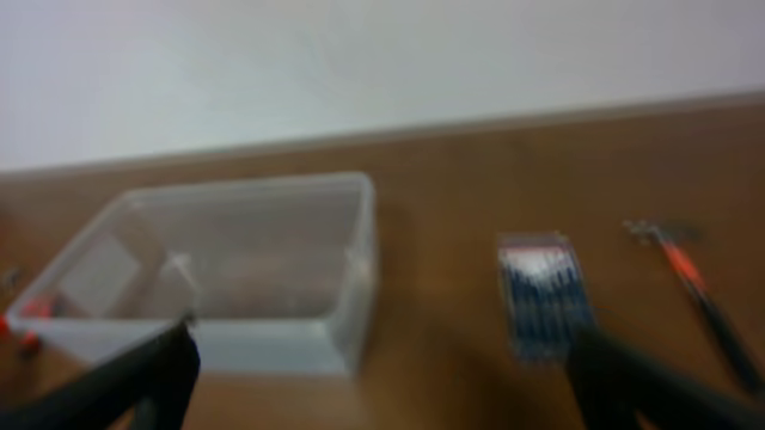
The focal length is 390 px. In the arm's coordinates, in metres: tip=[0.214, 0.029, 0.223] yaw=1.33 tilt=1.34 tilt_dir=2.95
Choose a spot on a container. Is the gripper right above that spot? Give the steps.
Container: at (227, 269)
Going straight down, the gripper lands: below the image
Error right in the image: about -0.236 m
Error up in the image: about 0.273 m
Image right, in the arm's axes = (cos(yaw), sin(yaw)) = (cos(1.33), sin(1.33)) = (0.238, 0.971)
Image up, in the arm's axes = (-sin(yaw), cos(yaw)) = (-0.971, 0.238)
Move = error right * image right + error up * image up = -0.236 * (0.238, 0.971) + 0.273 * (-0.971, 0.238) = (-0.321, -0.164) m
Target = tip + move = (0.214, 0.029) + (-0.321, -0.164) = (-0.107, -0.135) m
Distance to move = sqrt((-0.321)^2 + (-0.164)^2) = 0.360 m
Lined up (within 0.02 m)? 0.360 >= 0.02, so no
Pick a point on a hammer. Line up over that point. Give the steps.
Hammer: at (693, 281)
Going straight down, the gripper lands: below the image
Error right in the image: about 0.243 m
Error up in the image: about 0.185 m
Image right, in the arm's axes = (cos(yaw), sin(yaw)) = (cos(1.33), sin(1.33)) = (0.238, 0.971)
Image up, in the arm's axes = (-sin(yaw), cos(yaw)) = (-0.971, 0.238)
Move = error right * image right + error up * image up = 0.243 * (0.238, 0.971) + 0.185 * (-0.971, 0.238) = (-0.122, 0.280) m
Target = tip + move = (0.214, 0.029) + (-0.122, 0.280) = (0.092, 0.309) m
Distance to move = sqrt((-0.122)^2 + 0.280^2) = 0.305 m
Lined up already (within 0.02 m)? 0.305 >= 0.02, so no
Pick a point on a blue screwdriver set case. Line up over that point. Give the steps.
Blue screwdriver set case: at (546, 293)
Going straight down, the gripper lands: below the image
Error right in the image: about 0.113 m
Error up in the image: about 0.187 m
Image right, in the arm's axes = (cos(yaw), sin(yaw)) = (cos(1.33), sin(1.33)) = (0.238, 0.971)
Image up, in the arm's axes = (-sin(yaw), cos(yaw)) = (-0.971, 0.238)
Move = error right * image right + error up * image up = 0.113 * (0.238, 0.971) + 0.187 * (-0.971, 0.238) = (-0.155, 0.154) m
Target = tip + move = (0.214, 0.029) + (-0.155, 0.154) = (0.059, 0.183) m
Distance to move = sqrt((-0.155)^2 + 0.154^2) = 0.218 m
Lined up already (within 0.02 m)? 0.218 >= 0.02, so no
